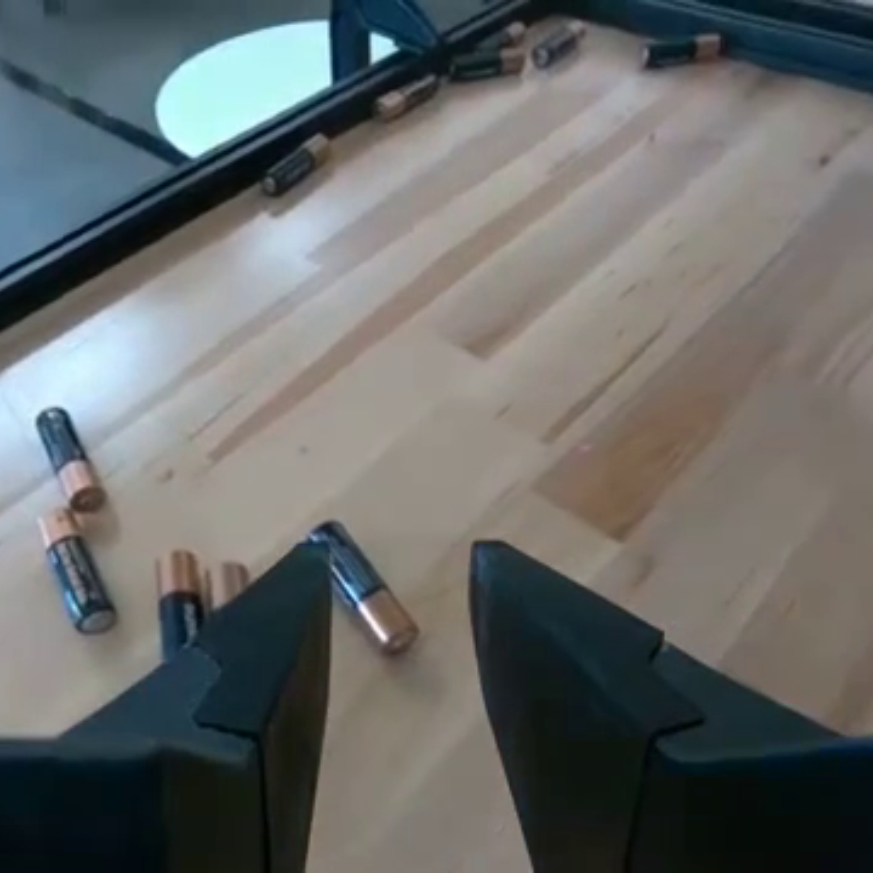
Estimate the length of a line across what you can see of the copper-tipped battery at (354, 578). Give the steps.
Actual span: about 5.0 cm
Edges: (318, 528), (406, 649)
Apparent span = sqrt((406 - 318)^2 + (649 - 528)^2) = 150 px
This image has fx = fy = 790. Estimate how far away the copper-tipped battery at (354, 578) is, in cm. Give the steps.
Distance from the camera = focal length * actual span / apparent span = 790 * 5.0 / 150 = 26.3 cm
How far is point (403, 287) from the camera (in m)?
0.37
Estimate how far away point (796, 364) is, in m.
0.32
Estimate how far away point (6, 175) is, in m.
2.26
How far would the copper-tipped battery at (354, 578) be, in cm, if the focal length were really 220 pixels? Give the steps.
Distance from the camera = focal length * actual span / apparent span = 220 * 5.0 / 150 = 7.3 cm
